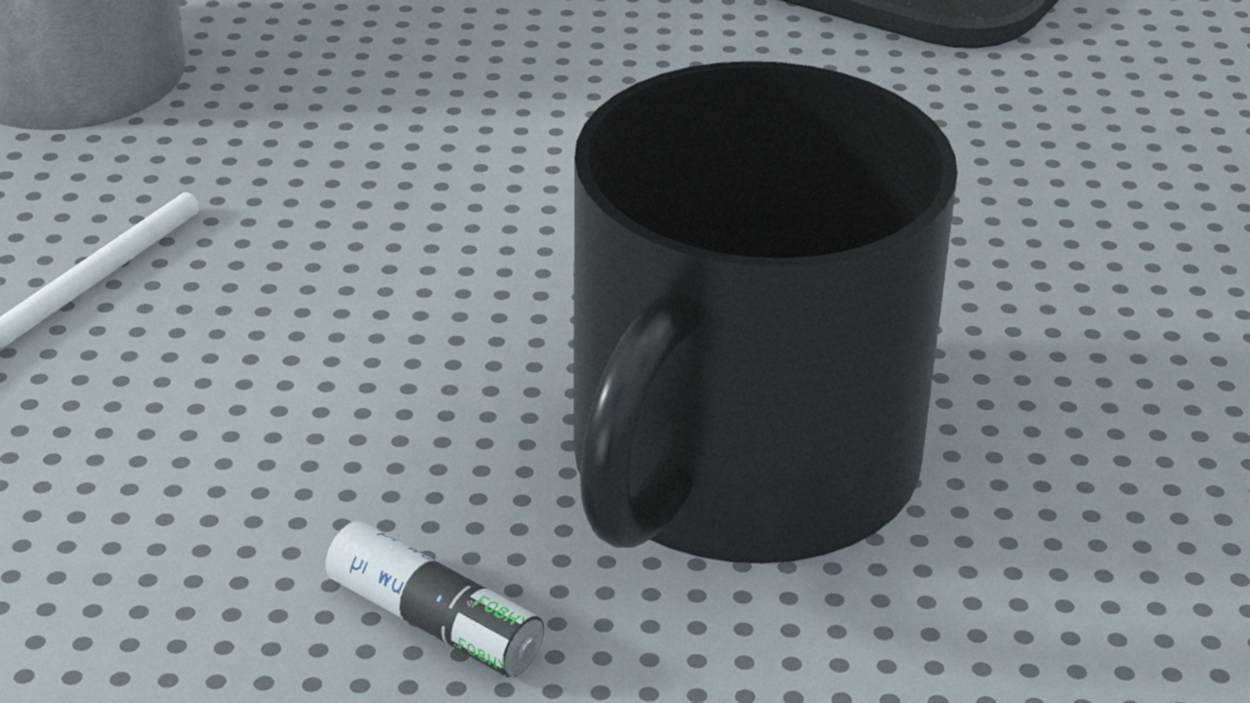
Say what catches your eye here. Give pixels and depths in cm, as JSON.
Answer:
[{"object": "mug", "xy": [755, 344], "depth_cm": 47.1}]

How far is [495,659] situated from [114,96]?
0.835ft

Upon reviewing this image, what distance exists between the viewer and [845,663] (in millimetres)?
483

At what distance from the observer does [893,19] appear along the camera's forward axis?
697mm

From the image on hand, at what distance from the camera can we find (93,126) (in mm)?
651

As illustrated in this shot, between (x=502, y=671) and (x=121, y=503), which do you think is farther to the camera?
(x=121, y=503)

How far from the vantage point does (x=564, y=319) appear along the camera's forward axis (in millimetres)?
580

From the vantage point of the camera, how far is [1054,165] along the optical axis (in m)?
0.642

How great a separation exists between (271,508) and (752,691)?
4.79 inches

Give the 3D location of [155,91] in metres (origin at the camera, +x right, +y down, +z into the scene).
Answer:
(-0.137, -0.076, 0.660)

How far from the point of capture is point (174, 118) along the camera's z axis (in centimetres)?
65.5

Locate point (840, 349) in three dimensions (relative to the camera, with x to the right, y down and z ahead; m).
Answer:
(0.045, -0.001, 0.475)

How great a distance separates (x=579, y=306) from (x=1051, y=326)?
142 mm

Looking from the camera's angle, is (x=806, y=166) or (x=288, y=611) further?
(x=806, y=166)

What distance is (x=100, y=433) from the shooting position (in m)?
0.541

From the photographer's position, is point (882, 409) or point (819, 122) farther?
point (819, 122)

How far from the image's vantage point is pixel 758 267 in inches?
18.08

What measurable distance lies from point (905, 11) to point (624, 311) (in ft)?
0.814
